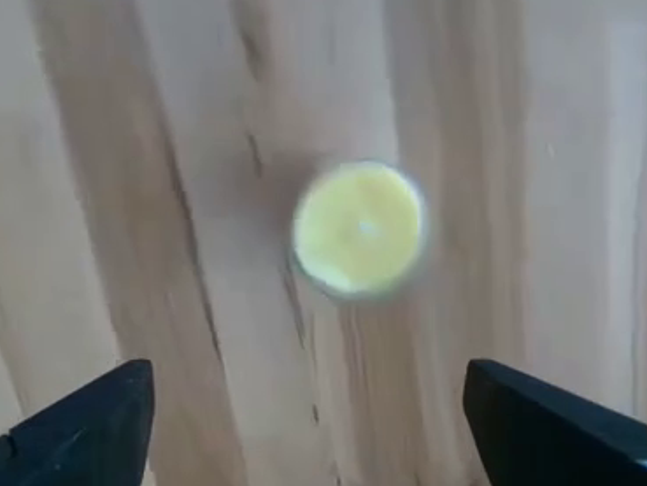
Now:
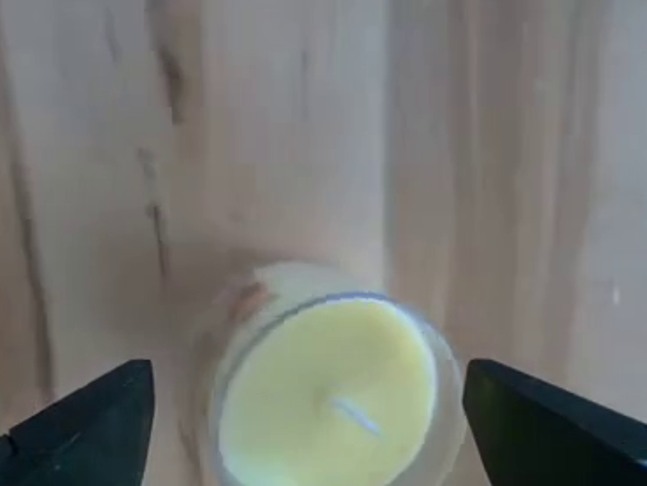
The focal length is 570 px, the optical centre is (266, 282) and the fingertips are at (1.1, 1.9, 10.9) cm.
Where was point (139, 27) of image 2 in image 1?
[228, 22]
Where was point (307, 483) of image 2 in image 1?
[351, 274]
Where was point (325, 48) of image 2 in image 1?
[344, 22]
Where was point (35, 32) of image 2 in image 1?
[165, 34]
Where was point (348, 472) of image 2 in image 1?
[373, 265]
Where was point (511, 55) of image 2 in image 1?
[461, 13]
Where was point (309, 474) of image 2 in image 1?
[351, 268]
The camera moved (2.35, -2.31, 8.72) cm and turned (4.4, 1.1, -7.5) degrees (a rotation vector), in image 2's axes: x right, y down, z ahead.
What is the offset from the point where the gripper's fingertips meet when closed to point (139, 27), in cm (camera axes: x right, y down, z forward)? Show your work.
In image 1: (228, 22)
Lens distortion: small
Corrected for the turn = (228, 22) rotated by (-4.4, -1.1, 7.5) degrees = (249, 70)
Disparity in x = 249 - 139 = 110 px
Pixels from centre = 249 - 266 = -17 px
Depth = (focal length × move right - pixels from centre × move ahead) / disparity = (570 × 2.35 - (-17) × 8.72) / 110 = (1339.5 - (-148.24)) / 110 = 1487.74 / 110 = 13.5 cm
Right of the camera = (x - centre x) × depth / focal length = (139 - 266) × 13.5 / 570 = -3.0 cm
Down from the camera = (y - centre y) × depth / focal length = (27 - 282) × 13.5 / 570 = -6.0 cm
Offset = (right, down, depth) - fingertips = (-3.0, -6.0, 13.5) - (1.1, 1.9, 10.9) = (-4.1, -7.9, 2.6) cm
Between the fingers? no
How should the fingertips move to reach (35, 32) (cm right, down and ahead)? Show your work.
In image 1: (165, 34)
Lens distortion: small
Corrected for the turn = (165, 34) rotated by (-4.4, -1.1, 7.5) degrees = (187, 72)
Disparity in x = 187 - 35 = 152 px
Pixels from centre = 187 - 266 = -79 px
Depth = (focal length × move right - pixels from centre × move ahead) / disparity = (570 × 2.35 - (-79) × 8.72) / 152 = (1339.5 - (-688.88)) / 152 = 2028.38 / 152 = 13.3 cm
Right of the camera = (x - centre x) × depth / focal length = (35 - 266) × 13.3 / 570 = -5.4 cm
Down from the camera = (y - centre y) × depth / focal length = (32 - 282) × 13.3 / 570 = -5.8 cm
Offset = (right, down, depth) - fingertips = (-5.4, -5.8, 13.3) - (1.1, 1.9, 10.9) = (-6.5, -7.7, 2.4) cm
Between the fingers? no
